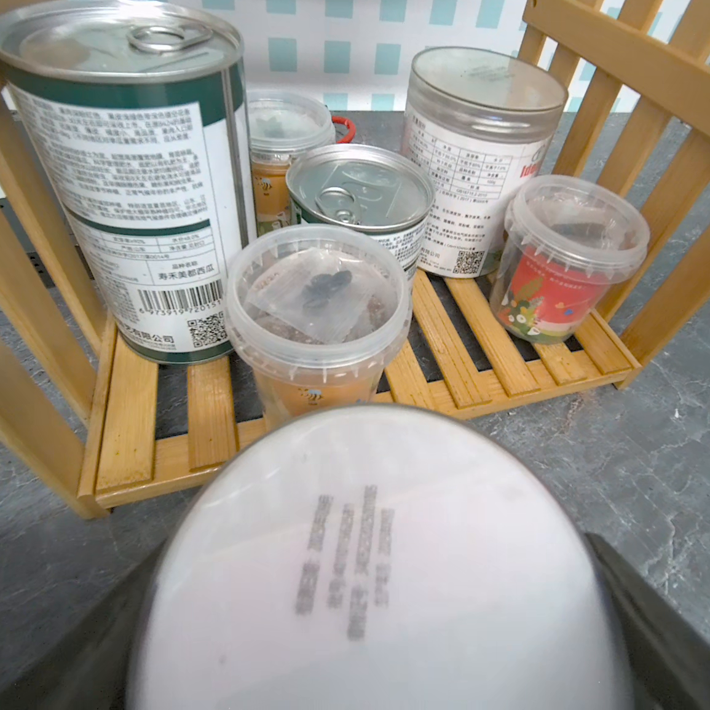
> Do you know how wide the green-and-white label at (136, 183) is? No need to be exact.
6 cm
> What's the real length of the green-and-white label at (136, 183), longest dimension? No need to be exact.
10 cm
> which of the white-lidded silver canister at (378, 572) and the green-and-white label at (136, 183) does the camera see from farther away
the green-and-white label
